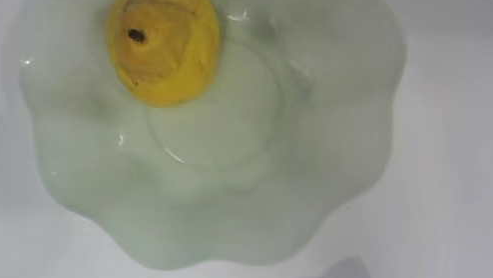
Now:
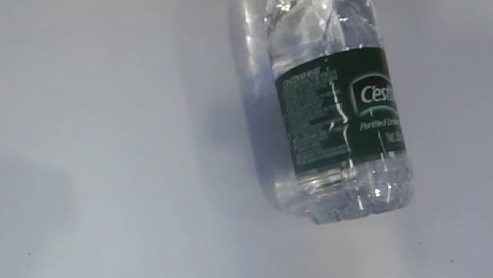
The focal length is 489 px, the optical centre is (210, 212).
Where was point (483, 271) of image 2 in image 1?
out of view
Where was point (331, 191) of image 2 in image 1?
out of view
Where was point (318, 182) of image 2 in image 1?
out of view
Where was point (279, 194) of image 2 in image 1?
out of view
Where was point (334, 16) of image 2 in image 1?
out of view
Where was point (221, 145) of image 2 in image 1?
out of view
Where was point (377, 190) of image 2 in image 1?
out of view
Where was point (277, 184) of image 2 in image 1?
out of view
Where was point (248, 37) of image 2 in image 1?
out of view
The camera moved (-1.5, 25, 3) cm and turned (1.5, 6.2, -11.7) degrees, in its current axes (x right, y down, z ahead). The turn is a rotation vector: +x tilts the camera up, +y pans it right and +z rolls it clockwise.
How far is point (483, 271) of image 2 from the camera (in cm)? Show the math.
Same point in image 1: out of view, so can't triangulate
Depth by eye ≈ 30.7 cm
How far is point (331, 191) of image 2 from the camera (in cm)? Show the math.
Same point in image 1: out of view, so can't triangulate
Depth by eye ≈ 25.2 cm
